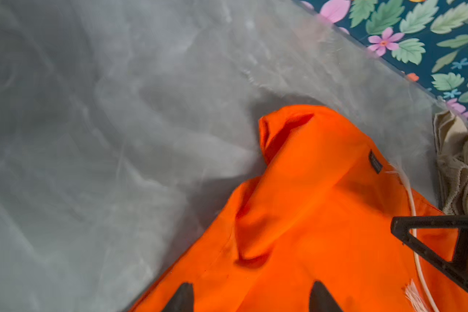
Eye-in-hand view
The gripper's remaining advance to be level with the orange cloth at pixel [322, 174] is 17 centimeters.
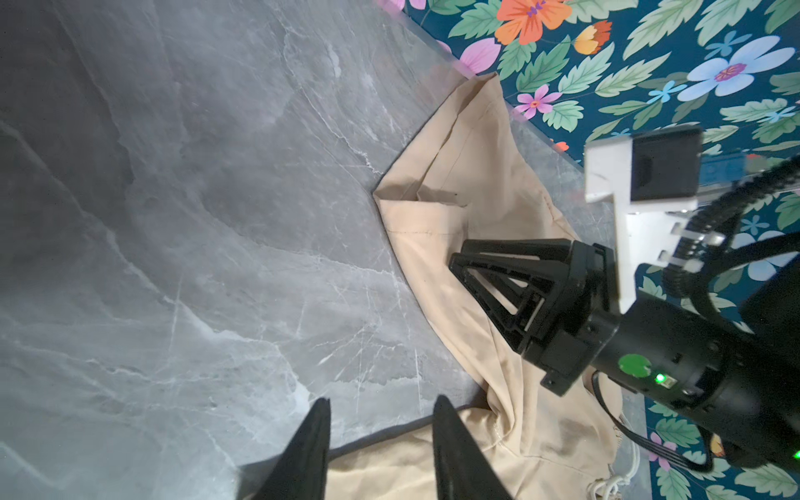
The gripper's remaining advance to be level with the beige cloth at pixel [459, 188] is 23 centimeters.
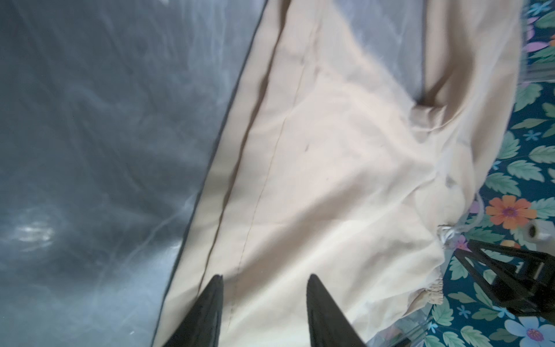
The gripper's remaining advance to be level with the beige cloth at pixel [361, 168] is 9 centimeters.
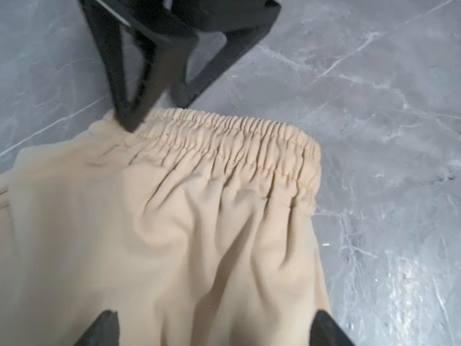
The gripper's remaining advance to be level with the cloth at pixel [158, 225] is 7 centimeters.
